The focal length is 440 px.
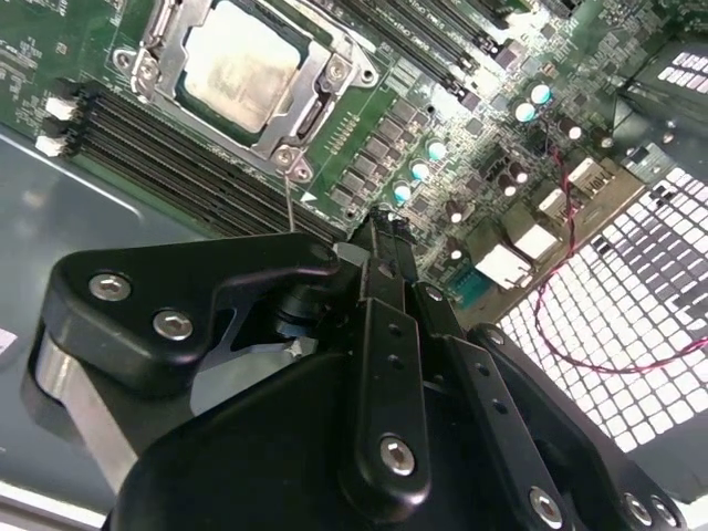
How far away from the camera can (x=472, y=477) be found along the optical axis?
0.072 m

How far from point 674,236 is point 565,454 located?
10.9 cm

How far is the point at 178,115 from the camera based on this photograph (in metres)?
0.205

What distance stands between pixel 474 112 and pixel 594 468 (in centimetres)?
15.9

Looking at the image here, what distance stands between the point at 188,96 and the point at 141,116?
0.088ft

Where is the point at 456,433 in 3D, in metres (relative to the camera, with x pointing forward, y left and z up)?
(0.081, -0.019, -0.031)

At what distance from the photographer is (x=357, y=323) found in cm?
9.5

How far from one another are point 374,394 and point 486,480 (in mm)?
22

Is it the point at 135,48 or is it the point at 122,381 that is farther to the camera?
the point at 135,48

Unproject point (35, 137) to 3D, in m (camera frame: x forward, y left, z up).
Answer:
(0.216, 0.157, 0.063)

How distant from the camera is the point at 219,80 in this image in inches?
7.47

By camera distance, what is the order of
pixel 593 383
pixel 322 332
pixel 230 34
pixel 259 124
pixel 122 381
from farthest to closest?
pixel 259 124 > pixel 230 34 > pixel 593 383 > pixel 322 332 > pixel 122 381

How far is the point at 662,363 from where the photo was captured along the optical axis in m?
0.137

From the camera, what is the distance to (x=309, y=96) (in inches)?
7.62

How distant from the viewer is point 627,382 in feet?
0.474

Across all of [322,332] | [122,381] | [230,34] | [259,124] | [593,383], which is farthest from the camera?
[259,124]

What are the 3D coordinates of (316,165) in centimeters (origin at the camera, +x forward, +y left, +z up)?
(21.7, 1.7, 4.8)

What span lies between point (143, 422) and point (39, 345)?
0.082ft

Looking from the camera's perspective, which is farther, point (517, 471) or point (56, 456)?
point (56, 456)

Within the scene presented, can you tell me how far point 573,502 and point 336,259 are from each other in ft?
0.239

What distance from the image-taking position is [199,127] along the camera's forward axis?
0.208m

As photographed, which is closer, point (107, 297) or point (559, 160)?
point (107, 297)

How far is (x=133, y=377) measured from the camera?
0.218ft
